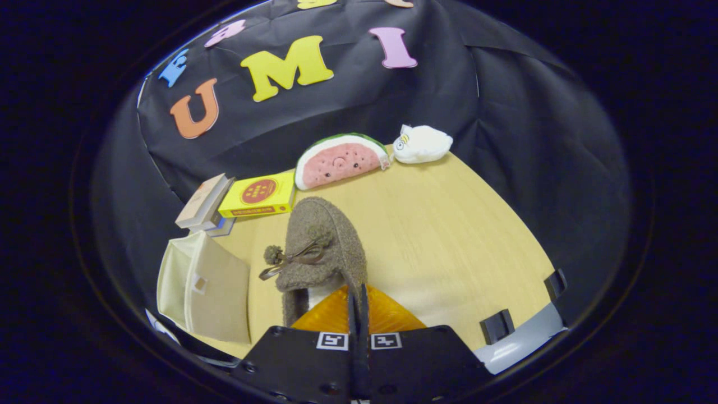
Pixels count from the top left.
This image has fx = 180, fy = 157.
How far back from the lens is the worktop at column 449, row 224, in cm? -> about 37.8 centimeters
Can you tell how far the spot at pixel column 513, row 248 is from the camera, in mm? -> about 280 millimeters
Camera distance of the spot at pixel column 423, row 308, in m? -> about 0.243 meters
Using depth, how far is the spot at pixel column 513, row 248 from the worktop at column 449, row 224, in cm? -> about 17.6 centimeters
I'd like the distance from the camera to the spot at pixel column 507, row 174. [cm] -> about 65.0 centimeters
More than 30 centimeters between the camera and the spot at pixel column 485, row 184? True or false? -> true
